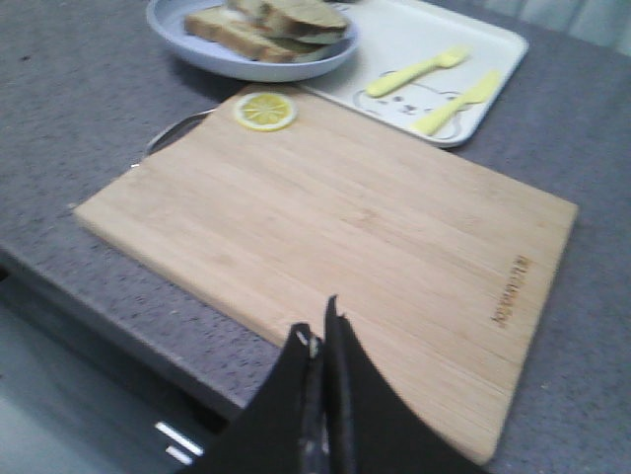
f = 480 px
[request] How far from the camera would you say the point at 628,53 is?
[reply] about 646 mm
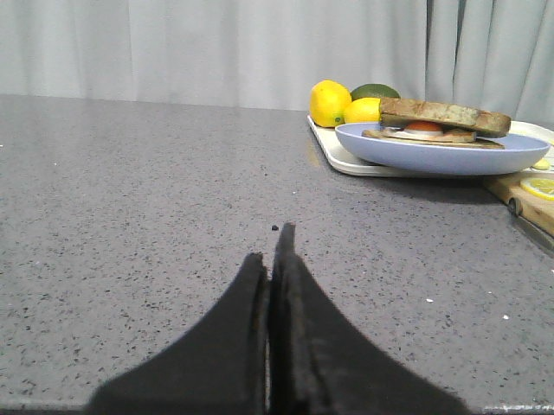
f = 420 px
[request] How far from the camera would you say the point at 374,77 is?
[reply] about 764 mm
